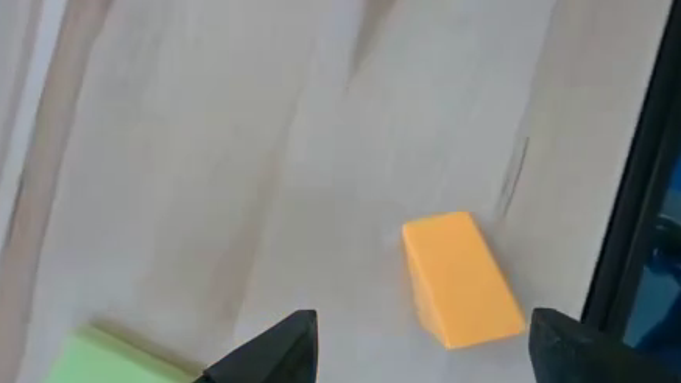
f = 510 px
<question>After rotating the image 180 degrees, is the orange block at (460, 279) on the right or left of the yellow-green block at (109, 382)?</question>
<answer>Left</answer>
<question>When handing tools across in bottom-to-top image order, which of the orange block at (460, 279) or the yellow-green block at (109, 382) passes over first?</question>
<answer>The yellow-green block</answer>
